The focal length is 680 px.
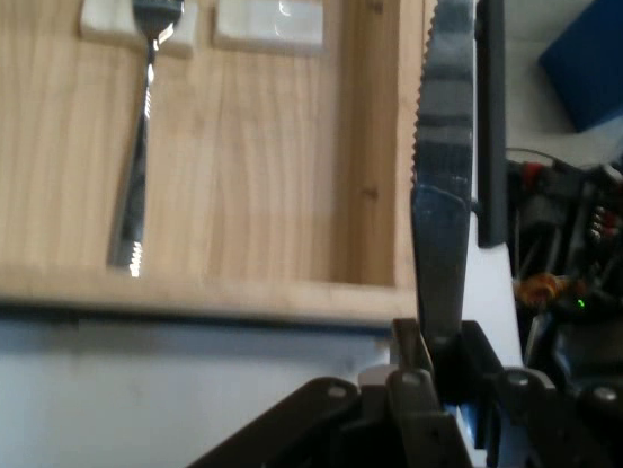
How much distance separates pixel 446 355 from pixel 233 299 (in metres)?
0.23

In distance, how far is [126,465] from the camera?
16.54 inches

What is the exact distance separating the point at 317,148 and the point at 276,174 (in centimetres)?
3.6

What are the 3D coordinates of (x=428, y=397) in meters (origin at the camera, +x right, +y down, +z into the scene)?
(0.023, 0.032, 0.133)

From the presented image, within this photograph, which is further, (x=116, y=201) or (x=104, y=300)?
(x=116, y=201)

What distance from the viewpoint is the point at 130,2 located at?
1.574ft

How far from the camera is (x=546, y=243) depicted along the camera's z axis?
80.1 cm

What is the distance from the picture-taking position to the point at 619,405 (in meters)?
0.13

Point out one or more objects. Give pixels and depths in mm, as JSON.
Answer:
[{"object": "serrated blade", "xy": [447, 134], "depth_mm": 174}, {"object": "fork", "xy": [143, 122], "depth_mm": 474}]

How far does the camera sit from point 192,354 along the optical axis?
443 mm

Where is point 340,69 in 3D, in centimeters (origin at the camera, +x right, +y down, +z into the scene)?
(2.2, -12.2, 50.8)

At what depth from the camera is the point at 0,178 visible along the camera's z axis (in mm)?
451

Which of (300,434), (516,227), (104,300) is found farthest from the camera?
(516,227)

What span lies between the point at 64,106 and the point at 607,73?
96.8cm

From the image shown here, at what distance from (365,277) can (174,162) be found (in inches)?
6.08

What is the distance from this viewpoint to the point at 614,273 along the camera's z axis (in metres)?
0.74

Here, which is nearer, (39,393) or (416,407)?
(416,407)

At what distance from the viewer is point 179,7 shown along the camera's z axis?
480 mm
